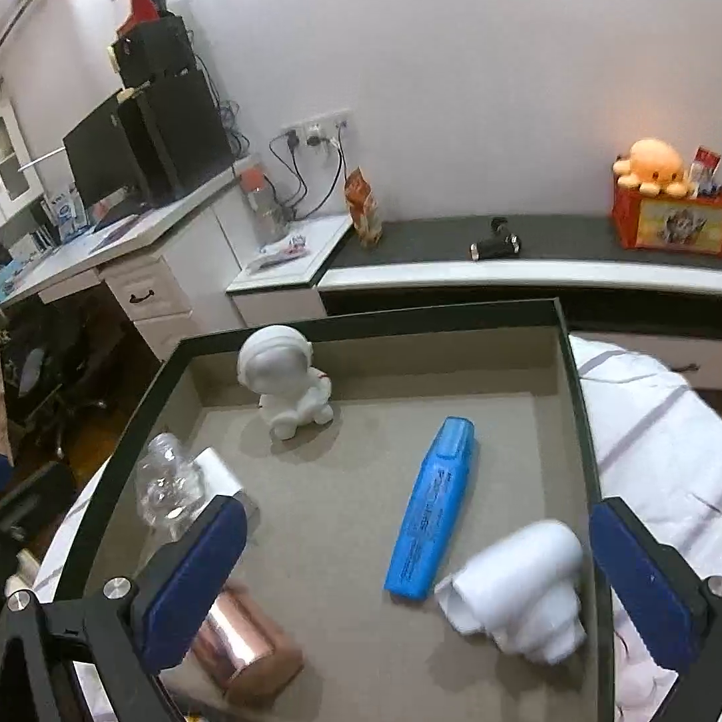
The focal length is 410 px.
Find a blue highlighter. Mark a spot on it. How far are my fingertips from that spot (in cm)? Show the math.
Where the fingertips would meet: at (418, 498), depth ≈ 12.9 cm
Blue highlighter: at (433, 507), depth ≈ 19.8 cm
Forward = object depth − fingertip depth = 19.8 − 12.9 = 6.9 cm
Right of the fingertips ≈ 0.8 cm
Down from the fingertips ≈ 2.4 cm
Total distance = √(forward² + right² + down²) = √(6.9² + 0.8² + 2.4²) = 7.3 cm
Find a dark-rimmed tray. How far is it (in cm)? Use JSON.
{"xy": [583, 433], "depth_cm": 17.4}
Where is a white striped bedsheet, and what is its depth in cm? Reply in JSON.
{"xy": [677, 461], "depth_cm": 19.8}
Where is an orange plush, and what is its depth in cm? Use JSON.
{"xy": [655, 166], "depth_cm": 74.3}
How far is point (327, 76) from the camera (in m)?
0.919
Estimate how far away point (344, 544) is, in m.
0.209
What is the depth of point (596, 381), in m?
0.252
